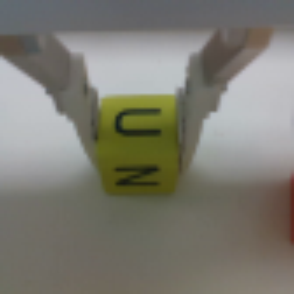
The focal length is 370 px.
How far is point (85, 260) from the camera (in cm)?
15.8
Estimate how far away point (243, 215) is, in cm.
16.8
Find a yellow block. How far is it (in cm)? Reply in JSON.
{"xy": [138, 145], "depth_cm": 16.3}
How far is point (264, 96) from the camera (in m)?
0.212
